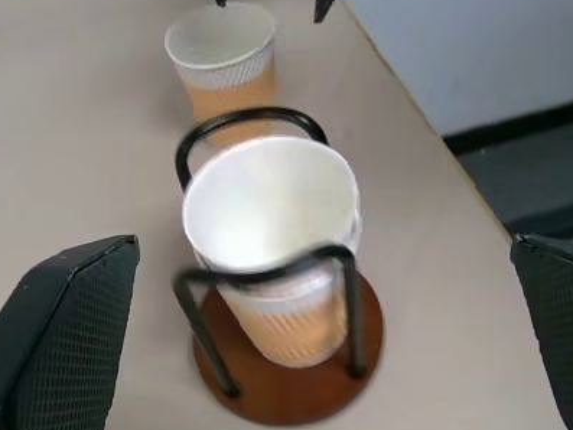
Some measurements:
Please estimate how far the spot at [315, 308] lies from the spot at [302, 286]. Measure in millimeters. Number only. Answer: 19
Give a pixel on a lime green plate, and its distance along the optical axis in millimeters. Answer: Not in view.
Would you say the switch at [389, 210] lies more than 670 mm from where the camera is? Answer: No switch in this image.
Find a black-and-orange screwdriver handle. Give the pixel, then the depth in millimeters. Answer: Black-and-orange screwdriver handle not found.
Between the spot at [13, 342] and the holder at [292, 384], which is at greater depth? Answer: holder at [292, 384]
